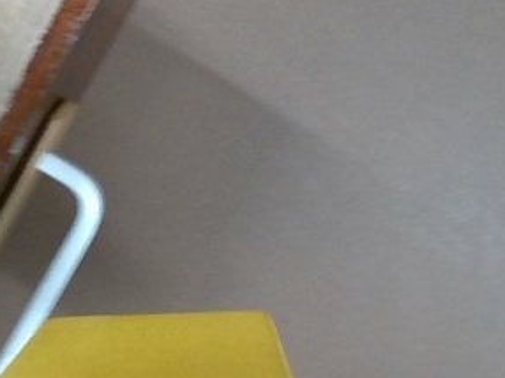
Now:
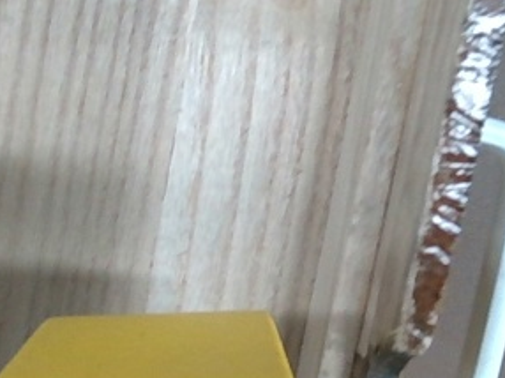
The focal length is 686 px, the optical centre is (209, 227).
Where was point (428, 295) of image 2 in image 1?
out of view
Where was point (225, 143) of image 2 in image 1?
out of view
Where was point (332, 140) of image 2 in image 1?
out of view
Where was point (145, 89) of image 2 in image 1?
out of view
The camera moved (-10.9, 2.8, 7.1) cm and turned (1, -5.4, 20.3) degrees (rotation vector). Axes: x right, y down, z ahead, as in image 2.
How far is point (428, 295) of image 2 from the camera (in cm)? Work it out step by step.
In image 1: out of view, so can't triangulate
Depth by eye: about 15.8 cm
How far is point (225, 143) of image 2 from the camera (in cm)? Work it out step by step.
In image 1: out of view, so can't triangulate
Depth by eye: about 22.3 cm
